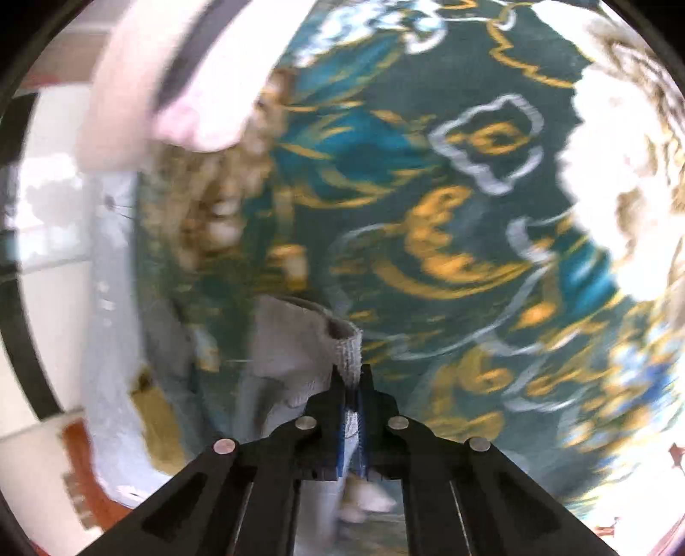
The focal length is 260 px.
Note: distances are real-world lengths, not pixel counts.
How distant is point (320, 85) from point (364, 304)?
156mm

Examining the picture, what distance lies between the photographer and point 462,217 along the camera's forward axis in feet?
0.400

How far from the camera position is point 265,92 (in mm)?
159

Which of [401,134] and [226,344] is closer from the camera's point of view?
[401,134]

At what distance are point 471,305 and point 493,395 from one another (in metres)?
0.057

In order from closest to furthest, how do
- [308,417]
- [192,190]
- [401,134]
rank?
[308,417] → [401,134] → [192,190]

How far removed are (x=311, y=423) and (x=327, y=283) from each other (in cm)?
10.2

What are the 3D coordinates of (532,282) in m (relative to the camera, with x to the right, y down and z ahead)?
(0.094, -0.007, 0.110)

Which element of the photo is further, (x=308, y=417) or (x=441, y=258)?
(x=441, y=258)

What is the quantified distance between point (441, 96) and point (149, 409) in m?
0.671

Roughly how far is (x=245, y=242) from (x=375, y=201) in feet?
0.375

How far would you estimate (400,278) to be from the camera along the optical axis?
14.5cm

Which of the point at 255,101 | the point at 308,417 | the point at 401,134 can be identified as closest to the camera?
the point at 308,417

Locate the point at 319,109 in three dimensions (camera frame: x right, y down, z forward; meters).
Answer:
(-0.019, -0.126, 0.144)

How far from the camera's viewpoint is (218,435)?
0.307 metres

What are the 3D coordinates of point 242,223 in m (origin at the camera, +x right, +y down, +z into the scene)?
(-0.086, -0.059, 0.197)

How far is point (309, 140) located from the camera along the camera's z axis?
153 mm

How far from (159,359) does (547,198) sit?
53.1cm

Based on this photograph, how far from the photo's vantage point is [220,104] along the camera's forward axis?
0.141 meters

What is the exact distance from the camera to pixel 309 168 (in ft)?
0.517

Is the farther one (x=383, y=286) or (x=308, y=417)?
(x=383, y=286)

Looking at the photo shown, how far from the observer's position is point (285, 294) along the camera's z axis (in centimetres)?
18.7

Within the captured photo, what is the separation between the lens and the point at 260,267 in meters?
0.195
